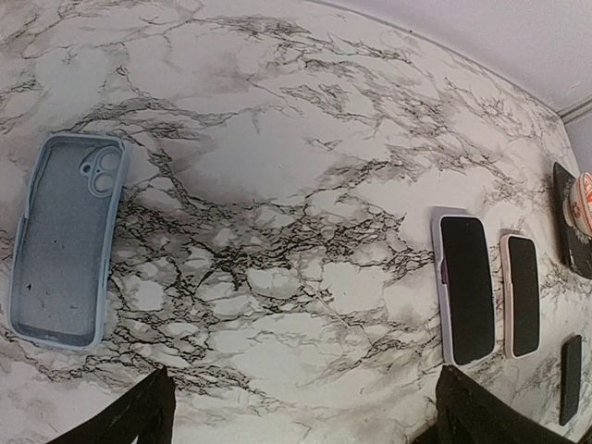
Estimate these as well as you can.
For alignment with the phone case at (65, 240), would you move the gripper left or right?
left

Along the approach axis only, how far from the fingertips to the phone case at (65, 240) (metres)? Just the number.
0.092

